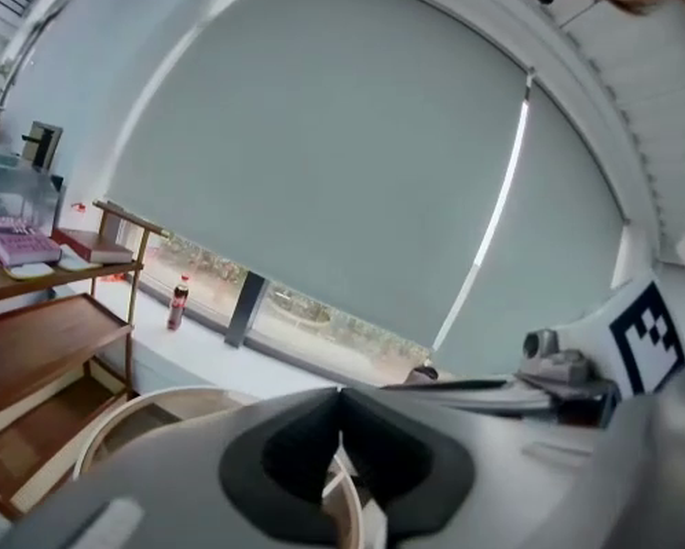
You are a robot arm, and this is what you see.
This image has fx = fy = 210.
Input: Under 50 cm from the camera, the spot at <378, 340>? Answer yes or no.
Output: No.
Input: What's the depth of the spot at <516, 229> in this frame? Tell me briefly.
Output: Estimated at 85.5 cm.
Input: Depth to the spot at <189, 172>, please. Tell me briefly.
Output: Roughly 67.2 cm from the viewpoint.
